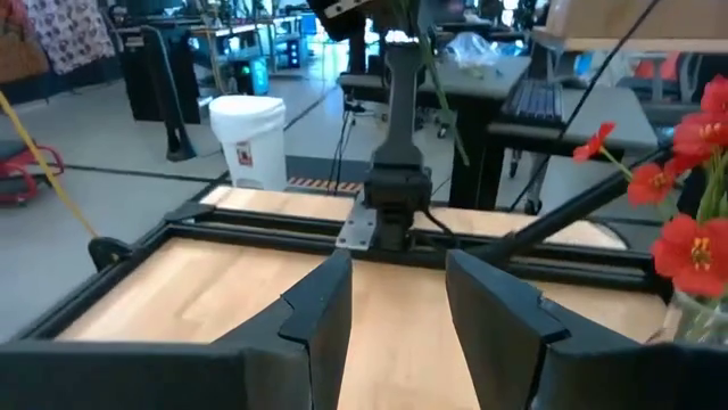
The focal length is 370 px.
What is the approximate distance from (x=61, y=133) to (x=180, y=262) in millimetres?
4249

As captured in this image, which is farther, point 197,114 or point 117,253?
point 197,114

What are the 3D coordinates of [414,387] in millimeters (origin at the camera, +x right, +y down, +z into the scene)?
(47, 176, 362)

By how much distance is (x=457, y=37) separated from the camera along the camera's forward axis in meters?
1.13

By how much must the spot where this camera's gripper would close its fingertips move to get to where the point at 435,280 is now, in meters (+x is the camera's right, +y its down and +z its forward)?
(0.082, 0.078, 0.391)

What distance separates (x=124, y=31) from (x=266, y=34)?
1.49 m

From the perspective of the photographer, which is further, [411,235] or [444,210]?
[444,210]

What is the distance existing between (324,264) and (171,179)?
9.989ft

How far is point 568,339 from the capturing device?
58 mm

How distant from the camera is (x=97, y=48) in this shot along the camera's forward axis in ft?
15.90

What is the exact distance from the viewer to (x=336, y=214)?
641mm

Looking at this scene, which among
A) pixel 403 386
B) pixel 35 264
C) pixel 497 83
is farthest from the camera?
pixel 35 264

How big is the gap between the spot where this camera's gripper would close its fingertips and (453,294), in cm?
1.7

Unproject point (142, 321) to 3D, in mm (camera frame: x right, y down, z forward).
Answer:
(-270, 135, 440)

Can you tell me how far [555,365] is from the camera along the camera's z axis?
2.19 inches

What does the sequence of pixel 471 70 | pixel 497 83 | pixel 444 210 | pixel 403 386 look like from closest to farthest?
pixel 403 386
pixel 444 210
pixel 497 83
pixel 471 70

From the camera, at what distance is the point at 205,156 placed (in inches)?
122.69

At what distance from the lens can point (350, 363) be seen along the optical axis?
38.8 cm

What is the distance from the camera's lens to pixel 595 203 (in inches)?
16.91

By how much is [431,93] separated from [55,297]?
1.91 metres

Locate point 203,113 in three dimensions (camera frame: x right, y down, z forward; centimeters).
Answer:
(-170.1, -99.7, 381.0)

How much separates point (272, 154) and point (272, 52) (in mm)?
2734

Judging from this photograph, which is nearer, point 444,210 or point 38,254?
point 444,210

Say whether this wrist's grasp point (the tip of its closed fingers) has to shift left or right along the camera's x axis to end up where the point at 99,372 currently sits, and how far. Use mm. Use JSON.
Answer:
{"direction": "left", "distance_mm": 36}

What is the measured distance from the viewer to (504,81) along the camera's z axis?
0.93 meters

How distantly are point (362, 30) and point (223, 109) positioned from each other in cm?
201.3

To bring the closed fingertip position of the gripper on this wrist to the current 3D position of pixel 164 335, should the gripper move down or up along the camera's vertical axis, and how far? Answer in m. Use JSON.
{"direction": "down", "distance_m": 0.126}
